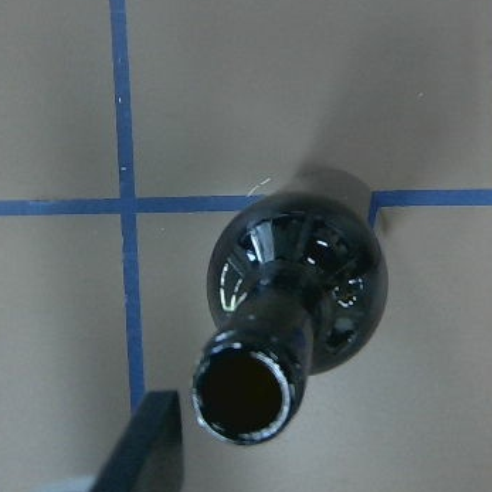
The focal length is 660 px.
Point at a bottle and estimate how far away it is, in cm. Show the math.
Location: (298, 272)
Edge pixels: (208, 296), (378, 319)
Apparent size = √((378 − 208)² + (319 − 296)²) = 172 px
Physical size ≈ 6.5 cm
Depth = focal length × physical size / apparent size = 660 × 6.5 / 172 = 24.9 cm
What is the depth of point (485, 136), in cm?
39.6
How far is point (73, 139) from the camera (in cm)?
41.8
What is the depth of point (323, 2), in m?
0.398
